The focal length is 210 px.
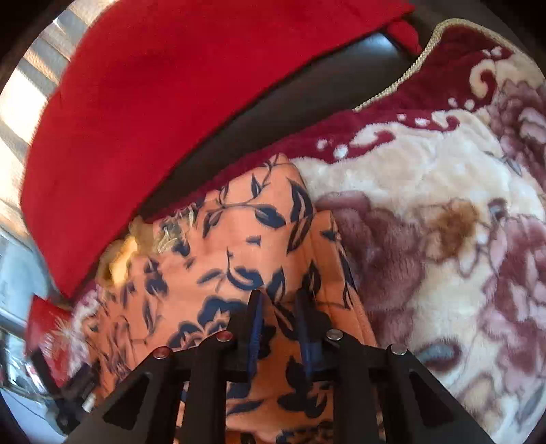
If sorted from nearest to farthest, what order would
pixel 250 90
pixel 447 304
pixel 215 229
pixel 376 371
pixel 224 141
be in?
1. pixel 376 371
2. pixel 447 304
3. pixel 215 229
4. pixel 250 90
5. pixel 224 141

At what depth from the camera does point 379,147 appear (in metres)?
0.18

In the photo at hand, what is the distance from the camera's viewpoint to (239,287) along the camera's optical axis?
0.13m

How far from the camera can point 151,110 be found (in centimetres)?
20.8

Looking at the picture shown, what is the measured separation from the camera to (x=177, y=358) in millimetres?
69

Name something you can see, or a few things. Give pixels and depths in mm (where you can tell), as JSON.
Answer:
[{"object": "blanket", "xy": [444, 222]}, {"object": "garment", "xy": [239, 246], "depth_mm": 143}]

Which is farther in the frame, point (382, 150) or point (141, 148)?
point (141, 148)

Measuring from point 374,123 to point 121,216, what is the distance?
0.41m

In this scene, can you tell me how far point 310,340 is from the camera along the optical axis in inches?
3.07

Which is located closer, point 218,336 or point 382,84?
point 218,336

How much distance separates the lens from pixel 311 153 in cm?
21.1

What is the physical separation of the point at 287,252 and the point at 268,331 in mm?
49

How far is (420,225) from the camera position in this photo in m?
0.12

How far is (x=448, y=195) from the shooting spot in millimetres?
124

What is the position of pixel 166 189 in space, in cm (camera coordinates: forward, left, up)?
(26.6, 15.8, 7.4)

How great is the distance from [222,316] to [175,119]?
9.57 inches

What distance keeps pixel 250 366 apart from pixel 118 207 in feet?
1.18

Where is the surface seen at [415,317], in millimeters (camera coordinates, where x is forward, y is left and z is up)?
(102, -85, -48)
